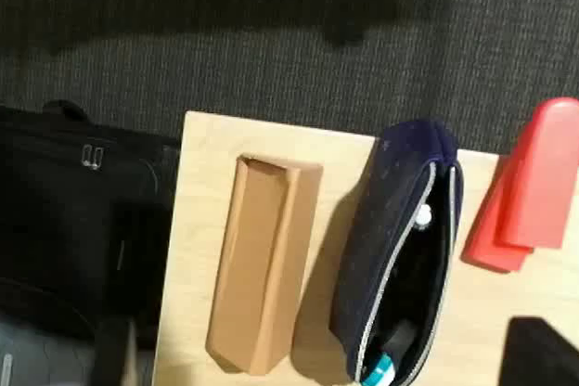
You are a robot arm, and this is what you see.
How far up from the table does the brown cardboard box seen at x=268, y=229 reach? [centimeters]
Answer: 7.0 cm
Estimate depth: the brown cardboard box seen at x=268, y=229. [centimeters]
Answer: 50.5 cm
